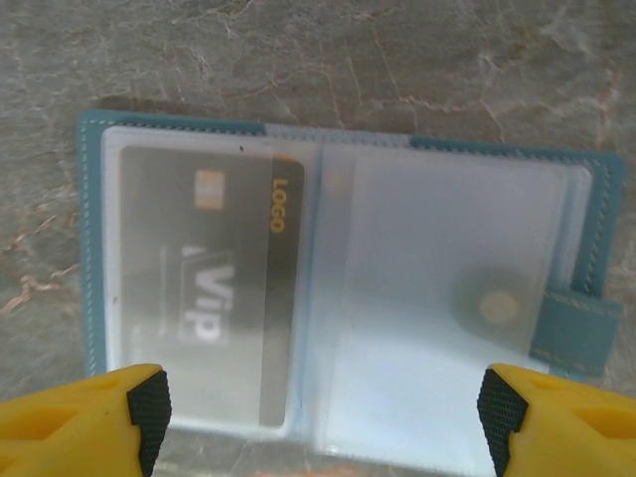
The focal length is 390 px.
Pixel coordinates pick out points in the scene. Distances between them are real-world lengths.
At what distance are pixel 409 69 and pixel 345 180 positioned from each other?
1.45 inches

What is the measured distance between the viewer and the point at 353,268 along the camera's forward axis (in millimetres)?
111

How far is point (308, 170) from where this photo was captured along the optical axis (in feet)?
0.361

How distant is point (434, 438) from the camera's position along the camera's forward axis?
0.387 feet

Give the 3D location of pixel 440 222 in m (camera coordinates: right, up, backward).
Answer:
(0.033, 0.004, -0.107)

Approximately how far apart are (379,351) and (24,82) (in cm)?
14.1

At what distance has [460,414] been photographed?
115 mm

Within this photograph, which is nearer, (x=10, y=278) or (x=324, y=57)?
(x=324, y=57)

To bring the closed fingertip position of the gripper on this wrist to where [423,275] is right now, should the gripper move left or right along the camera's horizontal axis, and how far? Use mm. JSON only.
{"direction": "right", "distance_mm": 28}

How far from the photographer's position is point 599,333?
103 millimetres

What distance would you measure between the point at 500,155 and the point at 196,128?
88 millimetres

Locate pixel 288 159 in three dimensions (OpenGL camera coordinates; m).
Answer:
(-0.009, 0.021, -0.110)

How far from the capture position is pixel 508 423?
3.14 inches

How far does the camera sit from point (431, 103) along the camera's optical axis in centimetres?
11.1

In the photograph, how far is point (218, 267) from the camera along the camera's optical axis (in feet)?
0.380

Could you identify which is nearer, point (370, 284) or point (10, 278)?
point (370, 284)

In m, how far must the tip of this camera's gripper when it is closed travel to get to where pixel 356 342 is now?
0.024

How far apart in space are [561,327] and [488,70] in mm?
74

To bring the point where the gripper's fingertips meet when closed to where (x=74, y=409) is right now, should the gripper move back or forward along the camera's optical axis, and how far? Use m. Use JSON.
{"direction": "back", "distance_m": 0.025}

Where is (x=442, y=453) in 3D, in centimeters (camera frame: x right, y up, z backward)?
(3.7, -6.7, -11.9)

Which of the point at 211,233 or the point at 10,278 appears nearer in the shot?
the point at 211,233

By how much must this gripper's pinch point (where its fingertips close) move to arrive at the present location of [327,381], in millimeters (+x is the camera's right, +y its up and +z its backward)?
(1, -9, -25)

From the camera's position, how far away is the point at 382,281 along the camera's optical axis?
0.110 meters

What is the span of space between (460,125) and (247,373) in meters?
0.098
